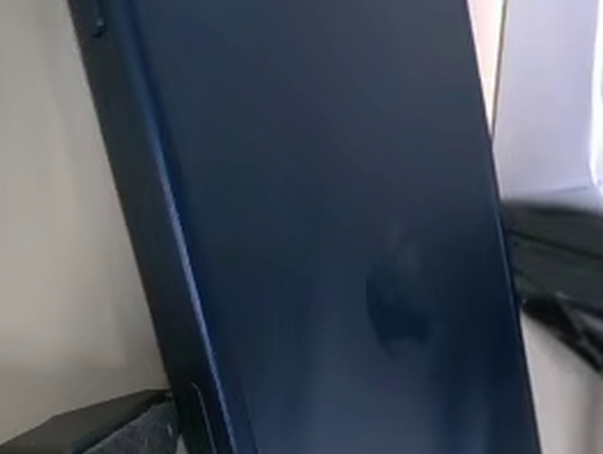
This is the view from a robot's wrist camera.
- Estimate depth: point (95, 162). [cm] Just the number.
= 10.0
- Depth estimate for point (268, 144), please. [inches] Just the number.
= 4.2
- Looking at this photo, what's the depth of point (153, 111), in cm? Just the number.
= 9.9
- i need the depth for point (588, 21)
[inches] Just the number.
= 6.6
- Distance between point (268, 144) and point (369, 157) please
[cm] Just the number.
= 1.8
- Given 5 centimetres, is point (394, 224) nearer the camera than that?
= No
